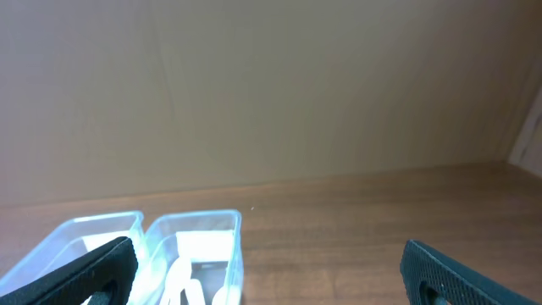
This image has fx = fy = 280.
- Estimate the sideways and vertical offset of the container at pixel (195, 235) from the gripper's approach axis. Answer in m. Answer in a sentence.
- It's 0.115 metres to the left and 0.224 metres down.
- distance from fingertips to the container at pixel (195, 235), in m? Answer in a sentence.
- The container at pixel (195, 235) is 0.361 metres away.
